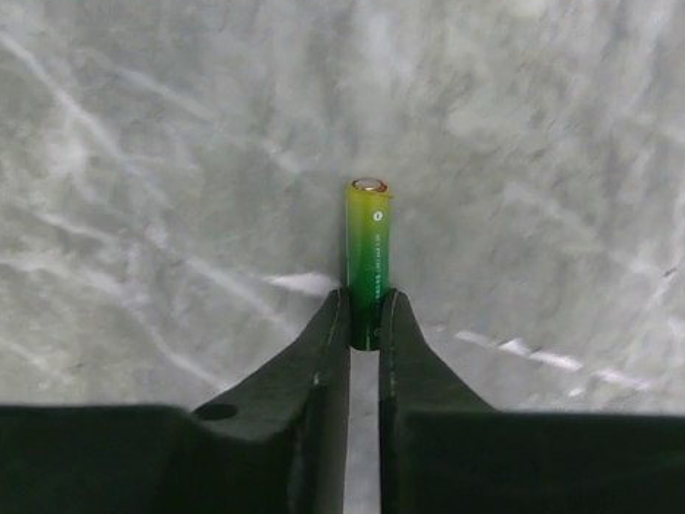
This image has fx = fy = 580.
Is the spot at (254, 475) nearer the camera than the spot at (188, 144), or is it the reverse?
(A) the spot at (188, 144)
(B) the spot at (254, 475)
Answer: (B) the spot at (254, 475)
Under 0.086 metres from the camera, the spot at (119, 389)?
(A) Yes
(B) No
Answer: (B) No
Please report the distance between the lens and the spot at (499, 196).
(A) 0.216 metres
(B) 0.137 metres
Answer: (B) 0.137 metres
I want to know how far the spot at (107, 315) is from the camera.
(A) 0.060 metres
(B) 0.098 metres
(C) 0.159 metres
Answer: (C) 0.159 metres
